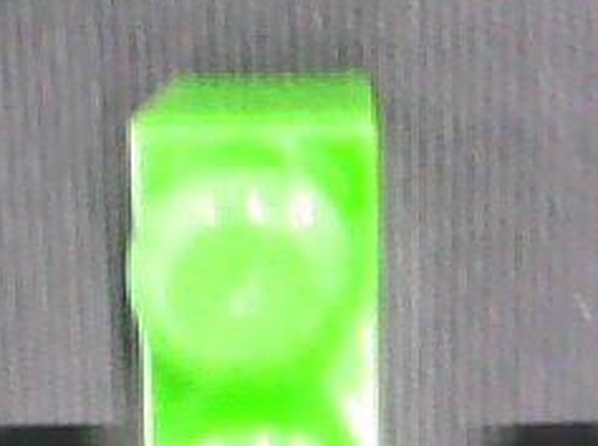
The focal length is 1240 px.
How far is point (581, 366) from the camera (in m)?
0.189
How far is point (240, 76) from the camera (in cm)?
18.5
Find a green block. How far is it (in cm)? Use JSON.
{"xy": [251, 268], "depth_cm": 14.2}
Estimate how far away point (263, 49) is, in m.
0.184
